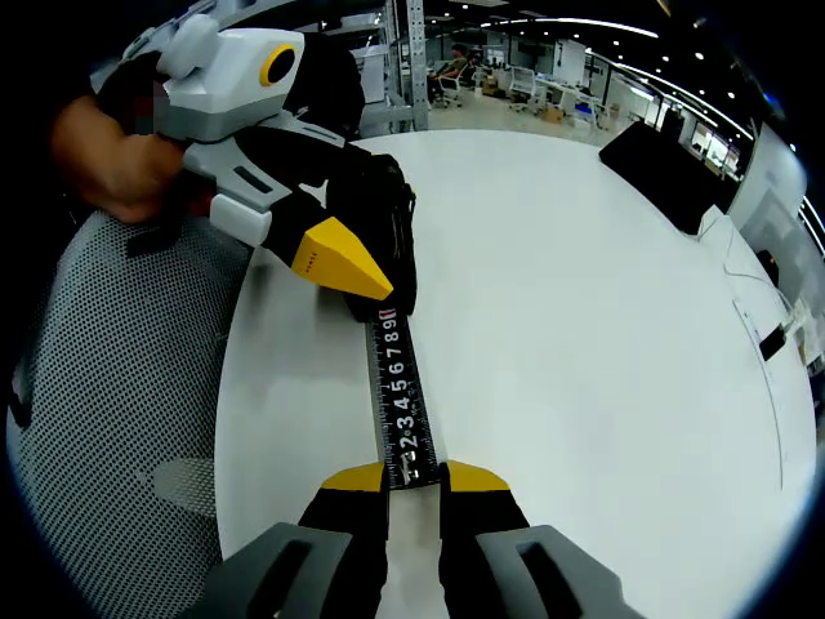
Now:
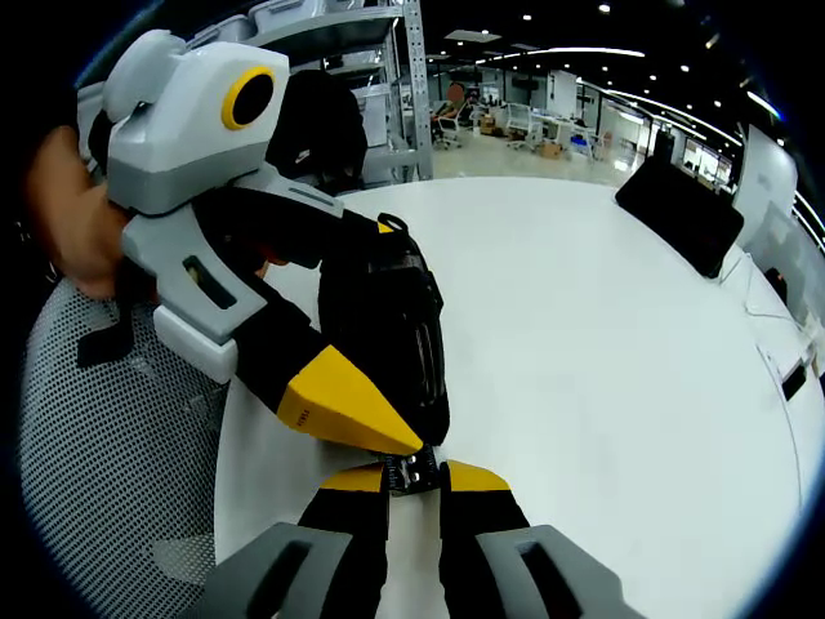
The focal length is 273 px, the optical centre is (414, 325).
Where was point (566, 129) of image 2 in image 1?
[571, 96]
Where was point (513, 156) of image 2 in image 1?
[515, 118]
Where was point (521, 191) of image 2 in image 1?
[507, 143]
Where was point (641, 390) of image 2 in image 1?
[598, 298]
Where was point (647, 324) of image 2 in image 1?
[609, 251]
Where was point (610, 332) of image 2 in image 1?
[571, 251]
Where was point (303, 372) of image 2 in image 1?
[315, 227]
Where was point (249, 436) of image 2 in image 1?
[258, 325]
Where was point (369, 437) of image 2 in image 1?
[355, 280]
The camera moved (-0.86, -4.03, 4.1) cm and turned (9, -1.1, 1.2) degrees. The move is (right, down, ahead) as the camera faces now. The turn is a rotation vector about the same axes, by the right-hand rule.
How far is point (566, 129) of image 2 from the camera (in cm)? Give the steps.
Match in image 1: (571, 96)
Lens distortion: too large to triangulate
Depth ~ 277.2 cm
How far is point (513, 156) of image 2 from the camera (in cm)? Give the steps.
Match in image 1: (515, 118)
Lens distortion: too large to triangulate
Depth ~ 292.3 cm
